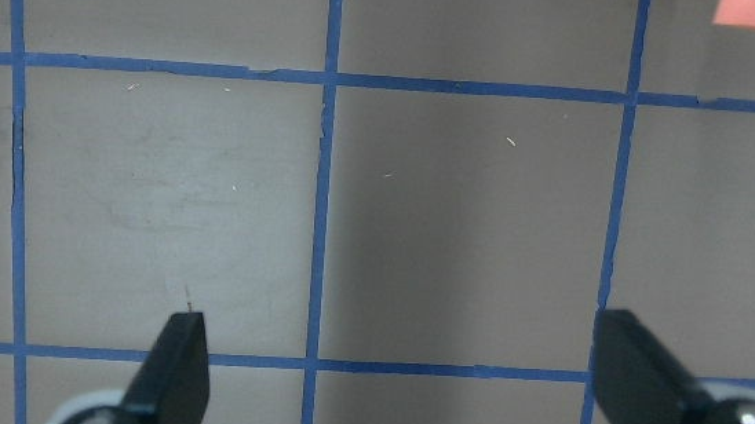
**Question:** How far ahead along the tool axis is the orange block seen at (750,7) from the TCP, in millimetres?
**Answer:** Around 231 millimetres.

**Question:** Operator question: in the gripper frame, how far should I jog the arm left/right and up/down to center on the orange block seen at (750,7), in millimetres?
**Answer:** 208 millimetres right, 85 millimetres up.

